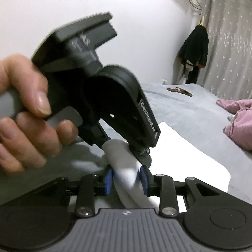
I'd like the distance from the camera to point x=215, y=206. Round it. Reply in plain English.
=> The camera sees point x=215, y=206 at a depth of 5 cm.
Tell me the distance between the camera and point x=224, y=52. Round it. Reply in plain English.
=> Along the camera's viewing axis, point x=224, y=52 is 170 cm out.
Depth to the dark garment at x=195, y=49, please. Round it. Reply in plain English.
=> The distance between the lens and the dark garment at x=195, y=49 is 181 cm.
Can you tell how far point x=36, y=53 is from the camera? Round it. Reply in plain English.
=> Point x=36, y=53 has a depth from the camera of 8 cm.
